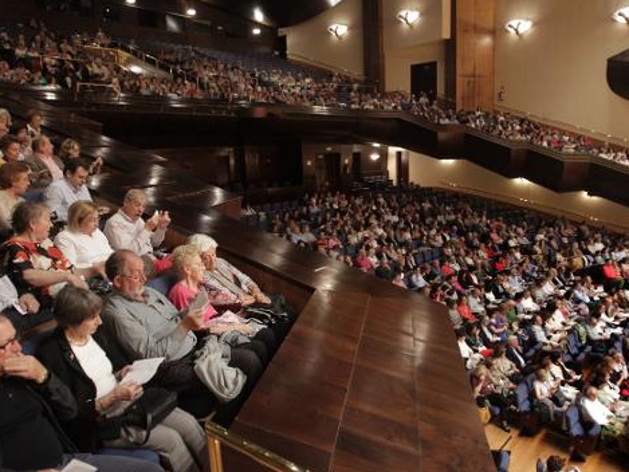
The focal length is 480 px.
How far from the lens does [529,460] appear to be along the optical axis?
3.63m

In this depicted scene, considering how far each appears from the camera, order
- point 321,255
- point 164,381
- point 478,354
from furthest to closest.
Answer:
1. point 478,354
2. point 321,255
3. point 164,381

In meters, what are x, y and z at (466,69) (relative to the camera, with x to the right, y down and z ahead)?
(3.87, -4.26, 12.31)

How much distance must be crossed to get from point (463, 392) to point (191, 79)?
9.98 m

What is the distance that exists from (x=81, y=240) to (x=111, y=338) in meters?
0.72

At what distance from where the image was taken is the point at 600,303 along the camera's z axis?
581cm

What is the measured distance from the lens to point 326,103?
10509mm

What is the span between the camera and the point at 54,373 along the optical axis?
134 centimetres

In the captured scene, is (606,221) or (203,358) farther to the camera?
(606,221)

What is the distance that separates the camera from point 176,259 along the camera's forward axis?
204cm

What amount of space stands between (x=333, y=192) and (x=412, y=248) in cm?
565

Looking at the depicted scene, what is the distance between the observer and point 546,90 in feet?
37.2

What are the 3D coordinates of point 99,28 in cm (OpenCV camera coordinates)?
(-558, -539, 1279)

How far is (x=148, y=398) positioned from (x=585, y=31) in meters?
12.1

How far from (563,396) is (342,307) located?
114 inches

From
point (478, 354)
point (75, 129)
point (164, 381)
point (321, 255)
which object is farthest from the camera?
point (75, 129)

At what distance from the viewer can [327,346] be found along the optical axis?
178cm

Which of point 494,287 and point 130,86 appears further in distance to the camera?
point 130,86

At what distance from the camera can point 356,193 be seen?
480 inches

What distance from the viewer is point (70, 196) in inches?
110

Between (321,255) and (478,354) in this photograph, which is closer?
(321,255)

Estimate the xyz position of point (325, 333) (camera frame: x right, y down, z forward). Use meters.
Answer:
(0.04, 0.38, 1.87)

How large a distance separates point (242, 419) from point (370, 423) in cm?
38
